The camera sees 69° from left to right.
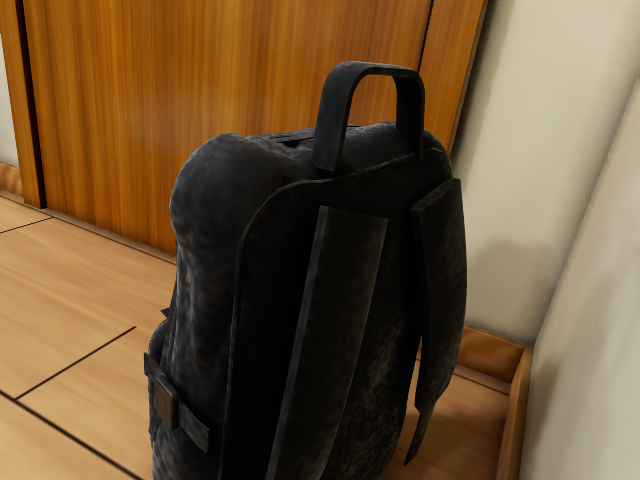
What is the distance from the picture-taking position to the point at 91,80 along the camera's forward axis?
888 millimetres

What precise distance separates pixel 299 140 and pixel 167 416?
206 mm

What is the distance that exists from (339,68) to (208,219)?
0.395 ft

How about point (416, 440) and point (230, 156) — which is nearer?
point (230, 156)

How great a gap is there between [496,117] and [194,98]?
49.0 cm

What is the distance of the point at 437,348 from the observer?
1.259 ft

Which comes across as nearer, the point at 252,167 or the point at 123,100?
the point at 252,167

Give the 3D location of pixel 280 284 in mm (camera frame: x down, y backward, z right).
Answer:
(27, -278, -24)

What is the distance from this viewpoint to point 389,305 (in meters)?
0.360

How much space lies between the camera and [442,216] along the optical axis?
337 millimetres

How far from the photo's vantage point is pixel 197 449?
0.312 meters

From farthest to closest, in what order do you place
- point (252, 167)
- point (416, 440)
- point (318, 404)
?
1. point (416, 440)
2. point (318, 404)
3. point (252, 167)

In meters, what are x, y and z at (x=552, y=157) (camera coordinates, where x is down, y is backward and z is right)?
(-0.106, -0.599, 0.300)

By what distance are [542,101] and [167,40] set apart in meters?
0.594

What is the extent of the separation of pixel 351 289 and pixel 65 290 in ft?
2.239

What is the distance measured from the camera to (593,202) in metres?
0.563

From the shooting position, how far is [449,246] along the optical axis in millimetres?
352

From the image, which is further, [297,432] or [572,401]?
[572,401]

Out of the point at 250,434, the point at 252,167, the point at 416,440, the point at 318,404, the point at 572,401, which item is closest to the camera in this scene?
the point at 252,167

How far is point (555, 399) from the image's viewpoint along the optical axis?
41.8 cm

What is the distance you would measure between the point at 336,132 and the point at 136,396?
1.575ft

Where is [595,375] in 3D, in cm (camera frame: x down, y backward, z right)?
(9.2, -31.5, 18.7)

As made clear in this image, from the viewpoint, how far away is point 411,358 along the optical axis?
431mm
